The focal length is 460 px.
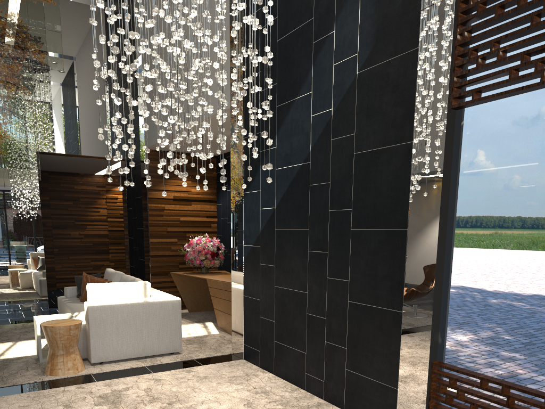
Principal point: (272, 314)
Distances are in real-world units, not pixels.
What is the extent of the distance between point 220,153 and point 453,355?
2.26 m

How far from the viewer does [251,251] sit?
16.1ft

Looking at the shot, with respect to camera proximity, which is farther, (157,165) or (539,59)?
(157,165)

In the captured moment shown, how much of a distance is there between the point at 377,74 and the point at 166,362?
350 cm

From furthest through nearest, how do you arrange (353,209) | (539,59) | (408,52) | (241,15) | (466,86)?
(241,15), (353,209), (408,52), (466,86), (539,59)

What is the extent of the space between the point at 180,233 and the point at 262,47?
4.32m

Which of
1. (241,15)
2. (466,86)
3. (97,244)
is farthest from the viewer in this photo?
(97,244)

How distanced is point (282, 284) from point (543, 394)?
8.44ft

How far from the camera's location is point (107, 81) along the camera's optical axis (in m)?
8.49

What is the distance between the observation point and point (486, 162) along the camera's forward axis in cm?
254

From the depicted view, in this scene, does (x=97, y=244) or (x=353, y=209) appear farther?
(x=97, y=244)

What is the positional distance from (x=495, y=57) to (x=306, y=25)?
75.2 inches

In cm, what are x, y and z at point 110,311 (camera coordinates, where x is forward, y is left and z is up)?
(495, 175, 4)

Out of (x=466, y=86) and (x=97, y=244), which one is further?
(x=97, y=244)

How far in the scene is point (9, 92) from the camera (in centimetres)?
697

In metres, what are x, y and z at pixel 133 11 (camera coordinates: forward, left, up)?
(7.63, 2.32, 5.04)

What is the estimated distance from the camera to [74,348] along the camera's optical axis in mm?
4705

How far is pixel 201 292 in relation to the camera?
27.1 feet

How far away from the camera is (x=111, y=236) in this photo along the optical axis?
11739 mm

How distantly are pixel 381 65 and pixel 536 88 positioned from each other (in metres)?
1.23

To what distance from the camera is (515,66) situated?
2251mm

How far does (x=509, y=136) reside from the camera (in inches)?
95.0

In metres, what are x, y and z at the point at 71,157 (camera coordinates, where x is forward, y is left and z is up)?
(8.77, 3.85, 3.00)
